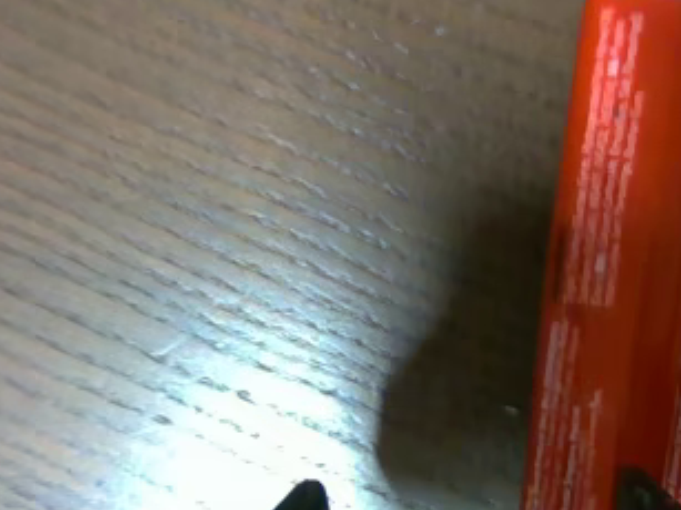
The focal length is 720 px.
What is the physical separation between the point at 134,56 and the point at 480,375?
0.072 m

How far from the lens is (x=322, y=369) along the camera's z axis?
0.115 meters

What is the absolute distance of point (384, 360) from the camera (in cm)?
11.3

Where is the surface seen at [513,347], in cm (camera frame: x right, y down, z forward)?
(2.7, 1.4, 10.8)

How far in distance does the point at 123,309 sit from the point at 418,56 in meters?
0.061

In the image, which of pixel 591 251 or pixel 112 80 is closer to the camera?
pixel 591 251

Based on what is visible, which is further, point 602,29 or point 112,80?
point 112,80

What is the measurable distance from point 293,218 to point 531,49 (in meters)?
0.044

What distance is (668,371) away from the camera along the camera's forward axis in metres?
0.095

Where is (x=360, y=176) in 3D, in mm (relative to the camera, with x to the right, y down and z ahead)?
(4, -12, 111)

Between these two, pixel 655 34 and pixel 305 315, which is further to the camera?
pixel 305 315

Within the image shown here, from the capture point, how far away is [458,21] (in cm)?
10.6

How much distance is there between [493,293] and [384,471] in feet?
0.109

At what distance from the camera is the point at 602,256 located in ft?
0.305

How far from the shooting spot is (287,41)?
112 millimetres

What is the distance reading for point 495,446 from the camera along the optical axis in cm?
11.0

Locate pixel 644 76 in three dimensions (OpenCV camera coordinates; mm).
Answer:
(40, -24, 90)

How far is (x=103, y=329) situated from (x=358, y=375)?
42mm

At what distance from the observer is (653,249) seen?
9.2cm

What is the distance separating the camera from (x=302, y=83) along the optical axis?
0.366 ft

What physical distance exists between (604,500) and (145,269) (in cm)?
7.8
